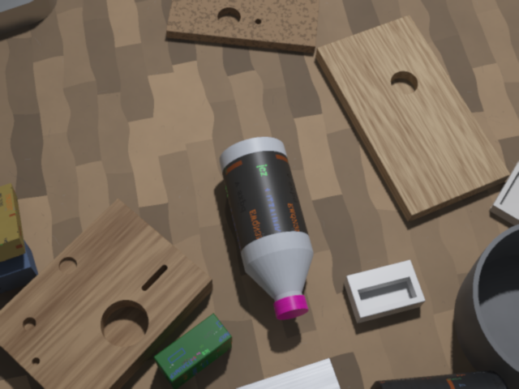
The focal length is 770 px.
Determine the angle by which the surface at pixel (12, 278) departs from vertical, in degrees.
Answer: 0°
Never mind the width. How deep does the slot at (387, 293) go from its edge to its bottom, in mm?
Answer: 15 millimetres
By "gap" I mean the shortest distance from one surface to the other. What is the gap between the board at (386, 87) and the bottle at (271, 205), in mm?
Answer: 90 millimetres
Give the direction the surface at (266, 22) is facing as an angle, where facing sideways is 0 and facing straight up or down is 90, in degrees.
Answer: 89°
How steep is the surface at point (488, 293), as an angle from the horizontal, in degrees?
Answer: 0°
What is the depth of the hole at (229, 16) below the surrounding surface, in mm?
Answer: 11 millimetres
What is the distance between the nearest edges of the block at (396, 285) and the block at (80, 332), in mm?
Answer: 127 millimetres
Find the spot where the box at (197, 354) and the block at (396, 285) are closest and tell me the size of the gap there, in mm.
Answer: 121 millimetres
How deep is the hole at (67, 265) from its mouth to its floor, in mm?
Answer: 4 millimetres
